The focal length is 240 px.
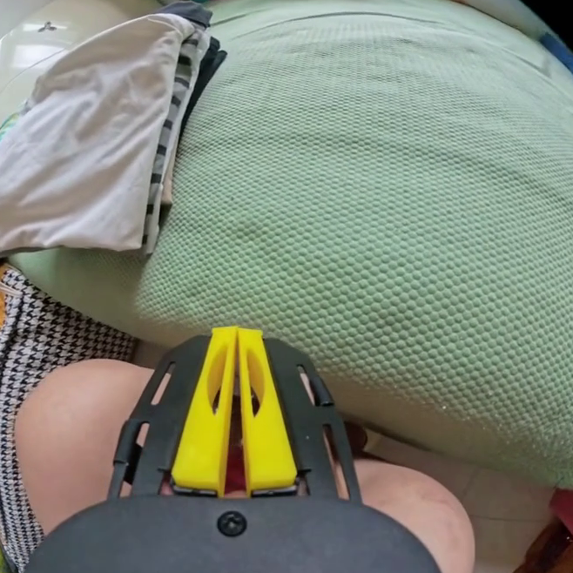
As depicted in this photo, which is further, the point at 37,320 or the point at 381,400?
the point at 37,320

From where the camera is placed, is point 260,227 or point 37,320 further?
point 37,320

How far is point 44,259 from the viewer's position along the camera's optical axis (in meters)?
0.35

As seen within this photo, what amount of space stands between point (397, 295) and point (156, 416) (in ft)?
0.57

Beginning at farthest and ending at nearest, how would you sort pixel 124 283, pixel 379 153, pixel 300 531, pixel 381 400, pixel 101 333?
pixel 101 333, pixel 124 283, pixel 379 153, pixel 381 400, pixel 300 531

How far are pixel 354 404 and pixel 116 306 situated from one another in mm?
323

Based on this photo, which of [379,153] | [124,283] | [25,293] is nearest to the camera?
[379,153]

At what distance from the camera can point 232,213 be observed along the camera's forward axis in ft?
0.78

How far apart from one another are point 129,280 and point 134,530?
0.31 m

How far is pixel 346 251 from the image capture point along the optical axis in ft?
0.64

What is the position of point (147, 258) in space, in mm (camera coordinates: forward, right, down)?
(272, -169, -42)

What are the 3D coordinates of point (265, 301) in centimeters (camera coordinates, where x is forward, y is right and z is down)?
(20.7, -1.8, 1.3)

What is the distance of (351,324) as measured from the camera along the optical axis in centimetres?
18.3

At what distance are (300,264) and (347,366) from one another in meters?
0.09

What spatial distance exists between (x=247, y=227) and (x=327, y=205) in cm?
7.6

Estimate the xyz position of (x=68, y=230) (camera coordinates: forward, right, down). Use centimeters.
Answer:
(20.8, -24.3, -8.0)

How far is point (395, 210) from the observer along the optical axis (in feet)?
0.64

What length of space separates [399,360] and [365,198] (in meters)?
0.13

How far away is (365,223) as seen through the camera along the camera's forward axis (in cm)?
19.8

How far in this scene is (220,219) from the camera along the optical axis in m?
0.24

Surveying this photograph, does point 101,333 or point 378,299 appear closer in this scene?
point 378,299

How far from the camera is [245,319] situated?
0.21 m

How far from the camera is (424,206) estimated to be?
18.9cm
